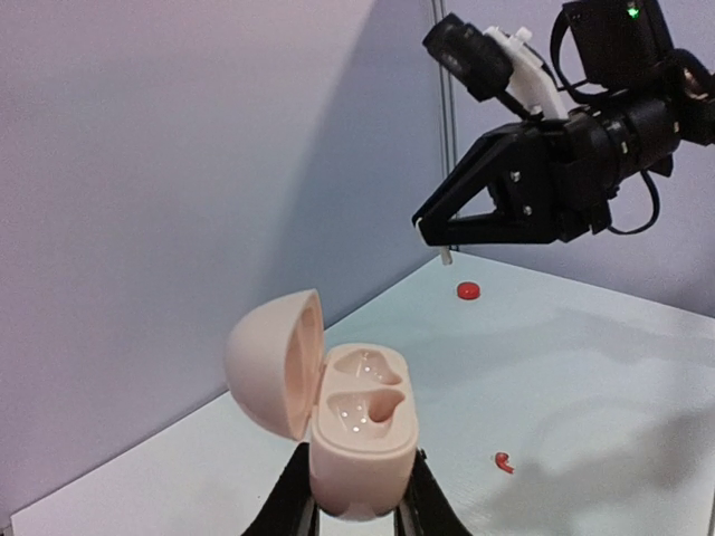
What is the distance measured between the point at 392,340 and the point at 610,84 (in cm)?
54.9

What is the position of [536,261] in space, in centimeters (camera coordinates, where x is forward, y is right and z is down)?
(87.3, 45.3, 0.0)

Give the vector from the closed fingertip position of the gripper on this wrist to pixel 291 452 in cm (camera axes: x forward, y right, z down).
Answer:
(36.7, -8.5, 20.2)

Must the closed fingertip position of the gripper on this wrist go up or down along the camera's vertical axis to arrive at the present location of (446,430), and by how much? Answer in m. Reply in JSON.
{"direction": "down", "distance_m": 0.174}

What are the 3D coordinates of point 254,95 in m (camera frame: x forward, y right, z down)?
(0.512, -0.148, -0.246)

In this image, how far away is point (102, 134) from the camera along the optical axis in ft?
1.217

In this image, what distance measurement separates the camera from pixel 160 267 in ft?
1.527

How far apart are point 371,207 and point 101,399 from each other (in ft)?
1.927

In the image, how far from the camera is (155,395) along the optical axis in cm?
48.9

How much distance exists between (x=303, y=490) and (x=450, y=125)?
94.0cm

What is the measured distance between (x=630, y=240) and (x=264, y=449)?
0.819m

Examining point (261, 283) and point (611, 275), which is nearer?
point (261, 283)

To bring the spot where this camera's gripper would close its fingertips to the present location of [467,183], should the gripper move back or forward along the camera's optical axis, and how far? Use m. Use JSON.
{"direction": "forward", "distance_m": 0.113}

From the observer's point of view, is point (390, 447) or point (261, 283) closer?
point (390, 447)

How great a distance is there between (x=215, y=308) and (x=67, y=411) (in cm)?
27.2

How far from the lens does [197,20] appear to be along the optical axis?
1.362 feet

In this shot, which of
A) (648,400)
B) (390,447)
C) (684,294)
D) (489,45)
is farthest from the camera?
(684,294)

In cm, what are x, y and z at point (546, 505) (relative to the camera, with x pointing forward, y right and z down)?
(33.3, 21.8, 27.7)

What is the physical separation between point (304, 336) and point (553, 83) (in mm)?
203

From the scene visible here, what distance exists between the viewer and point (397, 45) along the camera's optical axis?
708 millimetres

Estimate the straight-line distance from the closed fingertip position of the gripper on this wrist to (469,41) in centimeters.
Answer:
20.5

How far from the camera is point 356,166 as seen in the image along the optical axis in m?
0.700

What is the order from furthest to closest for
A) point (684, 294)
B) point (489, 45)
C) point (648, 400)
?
point (684, 294) → point (648, 400) → point (489, 45)

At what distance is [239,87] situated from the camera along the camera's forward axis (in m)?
0.492

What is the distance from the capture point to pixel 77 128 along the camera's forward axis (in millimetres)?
346

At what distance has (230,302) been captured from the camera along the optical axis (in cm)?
56.0

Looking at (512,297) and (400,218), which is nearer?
(512,297)
